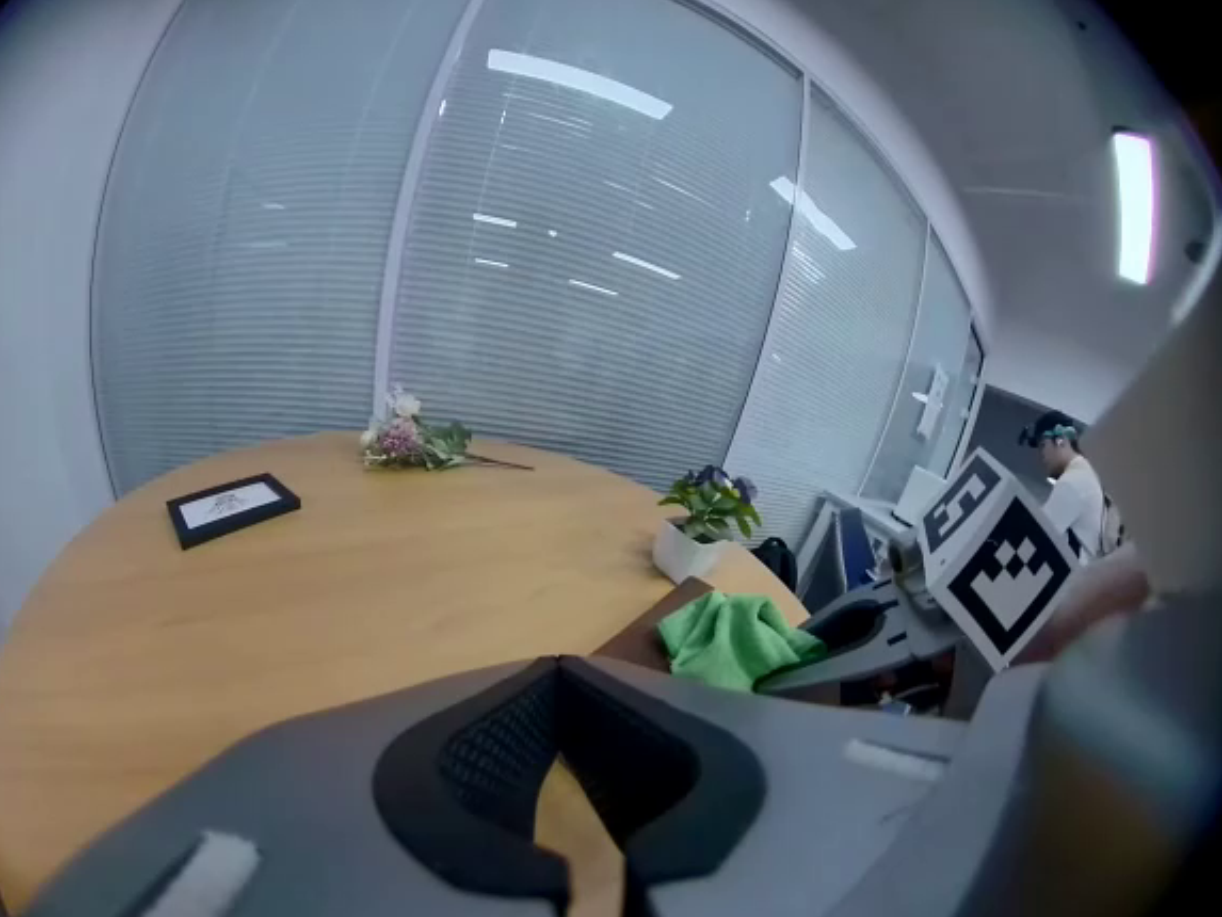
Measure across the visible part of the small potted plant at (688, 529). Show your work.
Physical span: about 15.0 cm
Edge pixels: (654, 558), (747, 480)
Apparent span = sqrt((747 - 654)^2 + (558 - 480)^2) = 121 px
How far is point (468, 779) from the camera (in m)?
0.06
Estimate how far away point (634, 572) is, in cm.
39.1
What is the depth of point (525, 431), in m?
0.85
